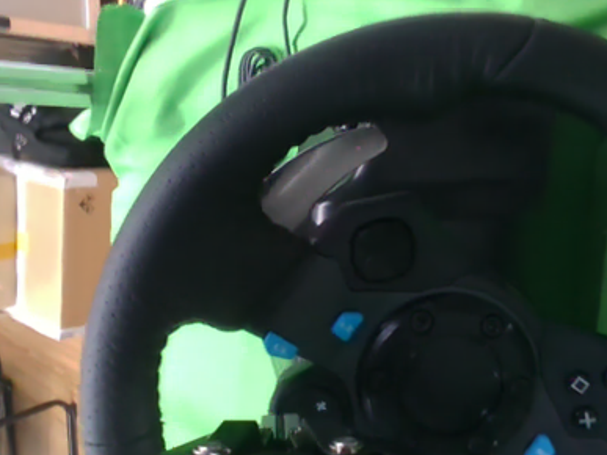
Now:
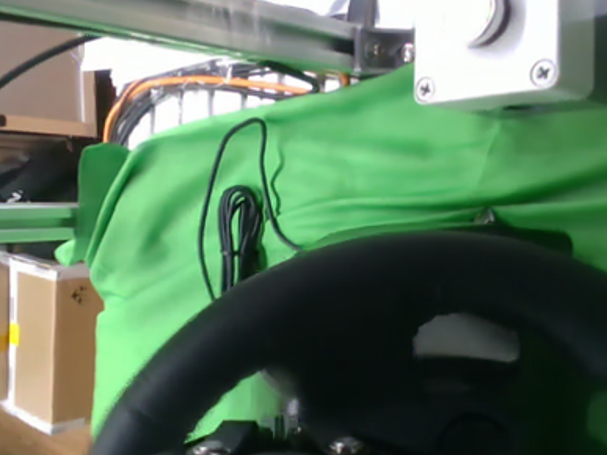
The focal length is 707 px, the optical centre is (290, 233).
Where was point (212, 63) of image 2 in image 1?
out of view
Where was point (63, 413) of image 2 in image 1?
[71, 319]
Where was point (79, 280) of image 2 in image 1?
[86, 188]
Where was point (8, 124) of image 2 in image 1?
[13, 28]
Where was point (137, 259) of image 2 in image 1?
[153, 130]
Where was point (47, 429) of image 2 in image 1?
[56, 334]
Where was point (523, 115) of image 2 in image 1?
out of view
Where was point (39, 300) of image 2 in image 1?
[47, 209]
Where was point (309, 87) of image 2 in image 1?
out of view
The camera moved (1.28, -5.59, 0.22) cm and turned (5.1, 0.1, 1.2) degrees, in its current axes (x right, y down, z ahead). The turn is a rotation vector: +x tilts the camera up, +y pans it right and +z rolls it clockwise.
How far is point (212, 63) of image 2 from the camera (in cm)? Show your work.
Match in image 1: out of view, so can't triangulate
Depth: about 57.5 cm
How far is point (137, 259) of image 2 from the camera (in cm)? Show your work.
Match in image 1: (153, 130)
Lens distortion: small
With the camera's turn undone = (153, 130) rotated by (-5.1, -0.1, -1.2) degrees = (151, 196)
Shift in y = 196 - 259 = -63 px
Pixels from centre = 196 - 233 = -37 px
Depth = (focal length * move down - pixels from centre * move ahead) / shift = (707 * (-5.59) - (-37) * 0.22) / (-63) = (-3952.13 - (-8.14)) / (-63) = -3943.99 / (-63) = 62.6 cm
